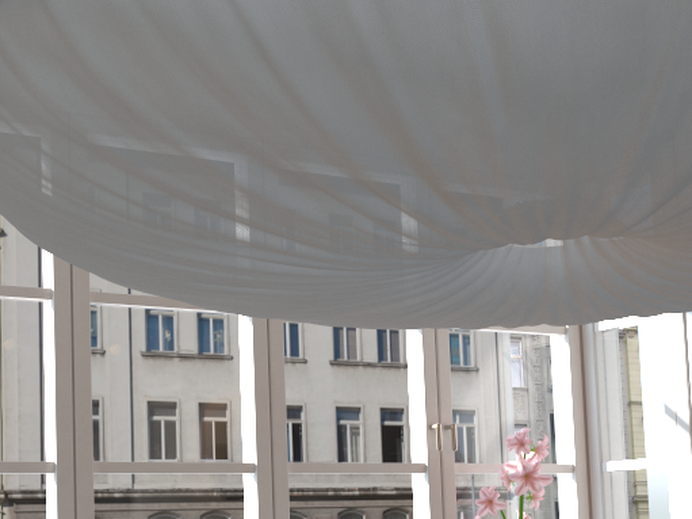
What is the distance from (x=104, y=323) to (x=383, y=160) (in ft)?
177

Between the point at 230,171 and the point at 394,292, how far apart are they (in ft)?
1.54

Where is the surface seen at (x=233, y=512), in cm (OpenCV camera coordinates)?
(-491, 1114, 5200)

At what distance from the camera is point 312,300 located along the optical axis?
1.58m

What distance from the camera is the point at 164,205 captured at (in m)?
1.24

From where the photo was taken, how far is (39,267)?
54.3 m

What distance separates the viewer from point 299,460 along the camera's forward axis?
52602mm

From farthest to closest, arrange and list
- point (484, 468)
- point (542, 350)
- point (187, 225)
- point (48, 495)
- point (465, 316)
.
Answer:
point (542, 350)
point (48, 495)
point (484, 468)
point (465, 316)
point (187, 225)

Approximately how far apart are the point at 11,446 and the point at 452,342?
801 inches

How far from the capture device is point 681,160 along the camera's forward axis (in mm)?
1113

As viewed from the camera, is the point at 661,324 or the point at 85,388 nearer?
the point at 85,388

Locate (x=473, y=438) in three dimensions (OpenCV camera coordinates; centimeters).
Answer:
(556, 780, 5267)

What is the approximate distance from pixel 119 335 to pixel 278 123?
53.9m

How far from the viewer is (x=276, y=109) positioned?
1047mm

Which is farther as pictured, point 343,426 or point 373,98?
point 343,426

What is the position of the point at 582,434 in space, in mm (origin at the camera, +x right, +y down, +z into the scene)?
(902, 670, 4647)

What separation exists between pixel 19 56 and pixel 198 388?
5305 centimetres

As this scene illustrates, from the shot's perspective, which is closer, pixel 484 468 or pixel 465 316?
pixel 465 316

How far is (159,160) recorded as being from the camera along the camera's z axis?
1156 mm

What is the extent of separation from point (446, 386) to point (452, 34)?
3.45 meters

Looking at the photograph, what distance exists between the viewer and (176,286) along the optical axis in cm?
155

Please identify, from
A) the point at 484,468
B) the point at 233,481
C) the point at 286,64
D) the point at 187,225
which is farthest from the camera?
the point at 233,481

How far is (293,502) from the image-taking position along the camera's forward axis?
5210 cm
